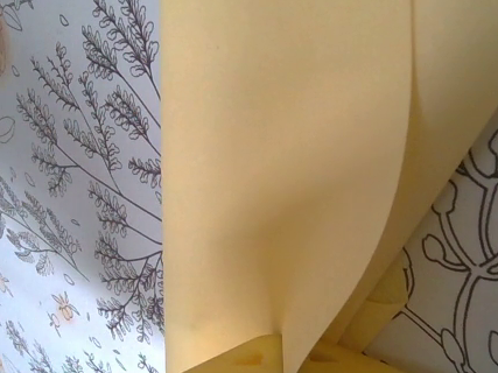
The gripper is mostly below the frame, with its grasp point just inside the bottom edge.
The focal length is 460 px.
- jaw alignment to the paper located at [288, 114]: Right 0.000 m and up 0.051 m.
